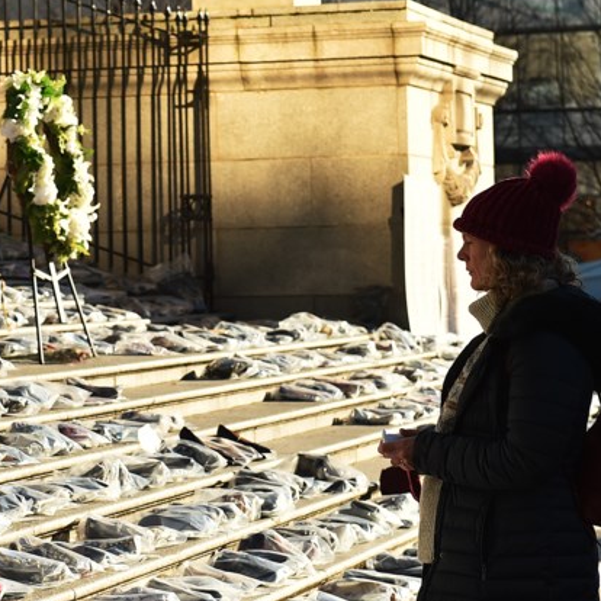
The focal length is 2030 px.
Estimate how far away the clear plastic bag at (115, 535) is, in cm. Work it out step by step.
Opposite edges: (82, 526), (156, 542)
Real size ≈ 30.6 cm
Size in the image = √((156 - 82)² + (542 - 526)²) = 76 px
Distance from the camera = focal length · real size / size in the image = 2030 · 30.6 / 76 = 817.3 cm
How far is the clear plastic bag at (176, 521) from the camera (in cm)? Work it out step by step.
Opposite edges: (140, 518), (226, 522)
Real size ≈ 37.3 cm
Size in the image = √((226 - 140)² + (522 - 518)²) = 86 px
Distance from the camera = focal length · real size / size in the image = 2030 · 37.3 / 86 = 880.5 cm
